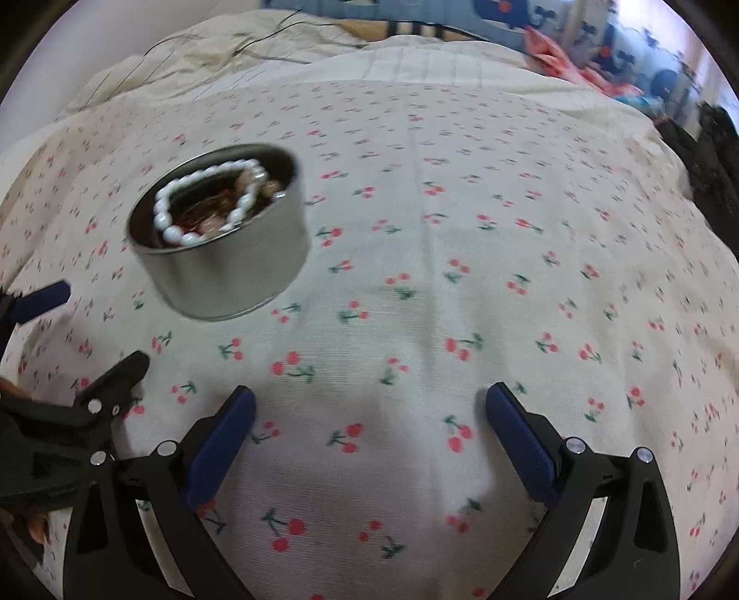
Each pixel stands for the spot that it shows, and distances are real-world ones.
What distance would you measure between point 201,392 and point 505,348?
0.138 meters

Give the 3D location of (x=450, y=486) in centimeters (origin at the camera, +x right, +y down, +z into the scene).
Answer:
(2.7, 6.1, 8.2)

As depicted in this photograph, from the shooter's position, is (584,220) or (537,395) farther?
(584,220)

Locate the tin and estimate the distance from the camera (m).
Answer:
(221,273), 0.109 m

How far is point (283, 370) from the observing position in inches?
4.43

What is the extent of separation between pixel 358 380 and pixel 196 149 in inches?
11.32

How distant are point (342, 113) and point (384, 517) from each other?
349 millimetres

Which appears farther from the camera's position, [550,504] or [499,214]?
[499,214]

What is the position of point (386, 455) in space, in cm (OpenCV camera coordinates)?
(0.6, 5.3, 9.4)

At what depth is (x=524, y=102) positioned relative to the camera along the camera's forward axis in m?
0.326

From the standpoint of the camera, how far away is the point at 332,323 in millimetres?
123

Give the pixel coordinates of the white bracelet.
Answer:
(202, 216)

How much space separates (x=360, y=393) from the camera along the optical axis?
109 mm

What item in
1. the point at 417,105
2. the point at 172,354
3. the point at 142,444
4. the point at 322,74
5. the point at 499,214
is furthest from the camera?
the point at 322,74

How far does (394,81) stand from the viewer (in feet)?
1.078

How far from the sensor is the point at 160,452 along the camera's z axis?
0.057 metres

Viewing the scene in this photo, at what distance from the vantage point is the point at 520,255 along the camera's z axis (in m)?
0.140

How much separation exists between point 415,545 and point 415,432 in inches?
1.73

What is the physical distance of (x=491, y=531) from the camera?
66 millimetres
